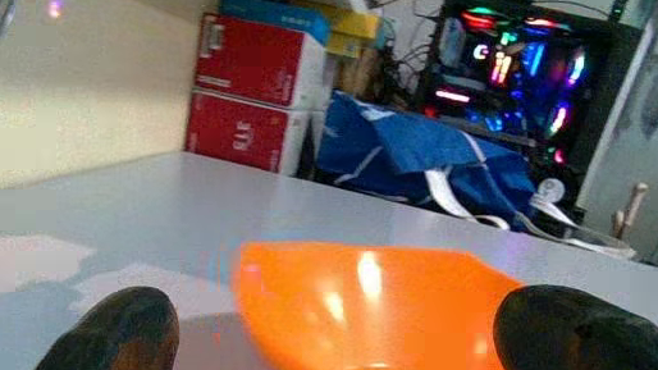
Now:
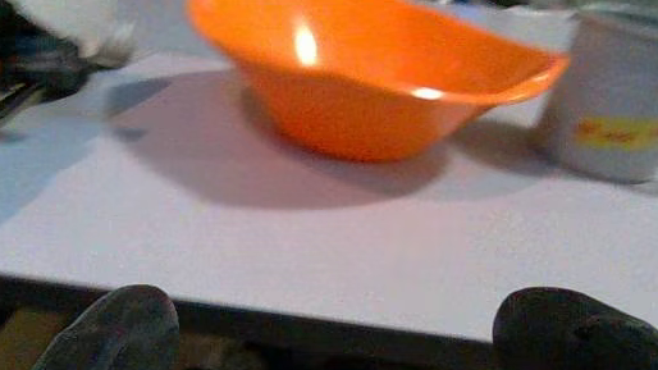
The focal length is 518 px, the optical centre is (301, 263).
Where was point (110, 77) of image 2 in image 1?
hidden
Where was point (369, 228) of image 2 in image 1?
out of view
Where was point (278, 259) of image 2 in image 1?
out of view
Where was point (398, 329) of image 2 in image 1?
out of view
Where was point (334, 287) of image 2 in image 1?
out of view
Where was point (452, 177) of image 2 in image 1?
out of view
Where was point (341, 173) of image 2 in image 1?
out of view
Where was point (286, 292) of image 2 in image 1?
out of view
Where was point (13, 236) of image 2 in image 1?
out of view
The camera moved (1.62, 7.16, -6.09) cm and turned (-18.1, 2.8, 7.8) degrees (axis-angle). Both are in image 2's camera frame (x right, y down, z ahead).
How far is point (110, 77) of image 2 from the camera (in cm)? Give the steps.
In image 1: hidden, so can't triangulate
Depth by eye ≈ 34.6 cm
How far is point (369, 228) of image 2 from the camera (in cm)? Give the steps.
In image 1: out of view, so can't triangulate
Depth by eye ≈ 23.4 cm
